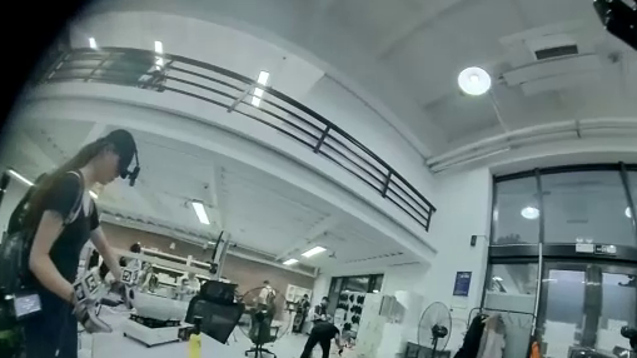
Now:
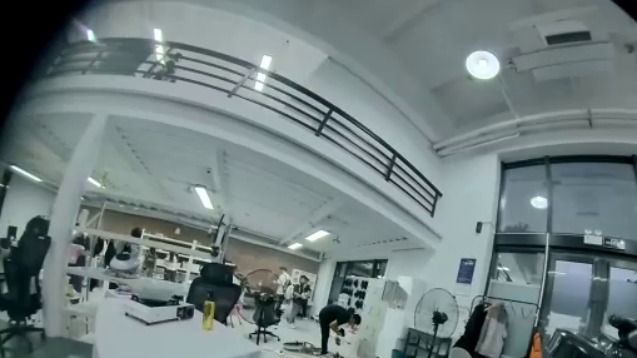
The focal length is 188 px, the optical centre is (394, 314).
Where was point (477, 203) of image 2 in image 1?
[470, 216]
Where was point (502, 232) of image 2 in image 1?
[496, 244]
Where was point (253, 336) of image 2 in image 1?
[249, 353]
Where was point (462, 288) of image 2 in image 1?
[459, 301]
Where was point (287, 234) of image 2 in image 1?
[282, 250]
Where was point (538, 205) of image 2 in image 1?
[529, 216]
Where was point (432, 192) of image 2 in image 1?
[426, 207]
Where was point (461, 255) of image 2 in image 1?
[457, 269]
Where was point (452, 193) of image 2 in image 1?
[445, 207]
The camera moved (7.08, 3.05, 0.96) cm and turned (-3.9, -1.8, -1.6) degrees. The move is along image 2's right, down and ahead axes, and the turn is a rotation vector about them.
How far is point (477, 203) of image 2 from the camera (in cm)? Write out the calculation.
In image 1: (470, 216)
Lens distortion: too large to triangulate
Estimated depth ≈ 306.3 cm
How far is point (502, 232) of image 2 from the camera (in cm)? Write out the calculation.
In image 1: (496, 244)
Lens distortion: too large to triangulate
Estimated depth ≈ 300.5 cm
